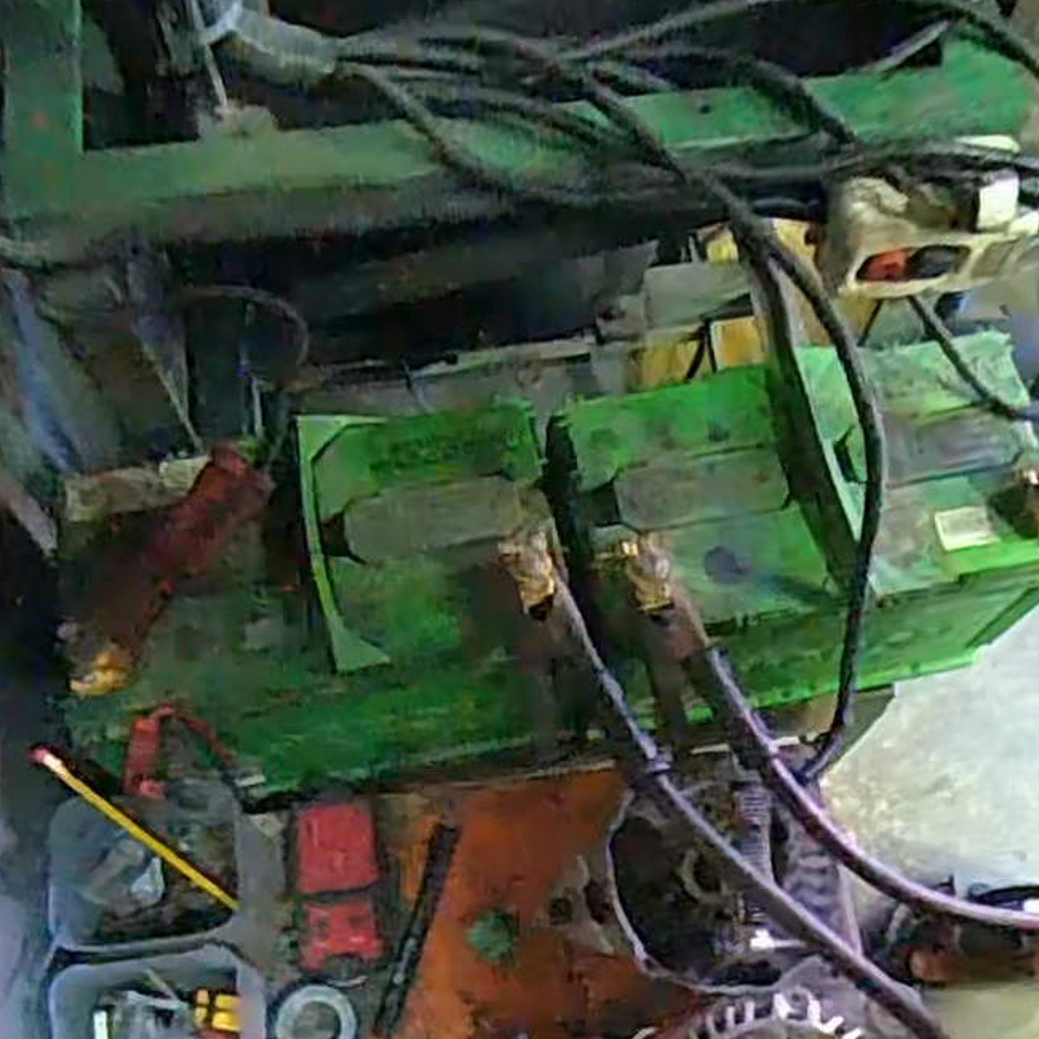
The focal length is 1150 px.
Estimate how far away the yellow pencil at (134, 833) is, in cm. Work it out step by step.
Opposite edges: (33, 747), (238, 907)
True size across the line of sight ≈ 14.9 cm
Size in the image = sqrt((238 - 33)^2 + (907 - 747)^2) = 260 px
Distance = focal length * true size / size in the image = 1150 * 14.9 / 260 = 65.9 cm
